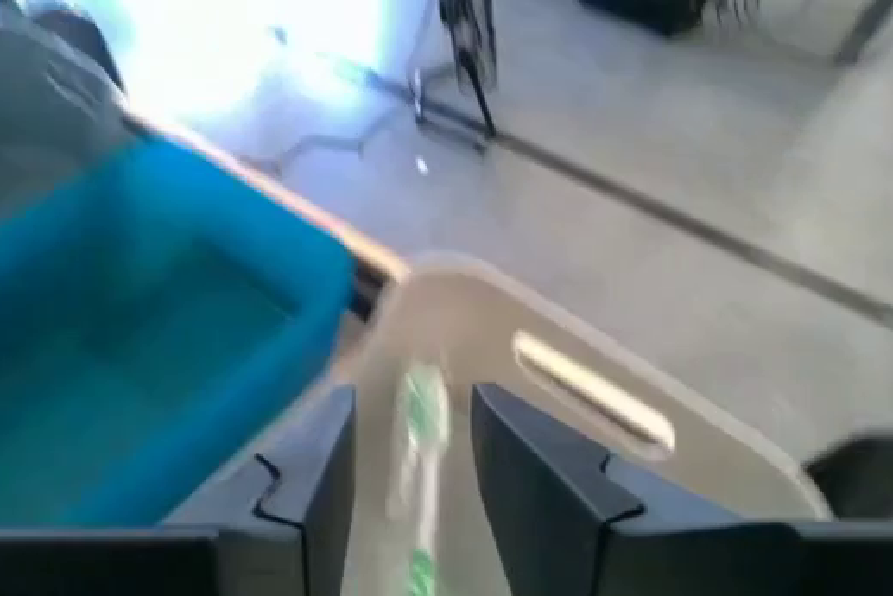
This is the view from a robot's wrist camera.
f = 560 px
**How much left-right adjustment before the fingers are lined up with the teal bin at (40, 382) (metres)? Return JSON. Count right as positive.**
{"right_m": -0.157}

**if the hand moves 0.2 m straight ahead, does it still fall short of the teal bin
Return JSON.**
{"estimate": false}

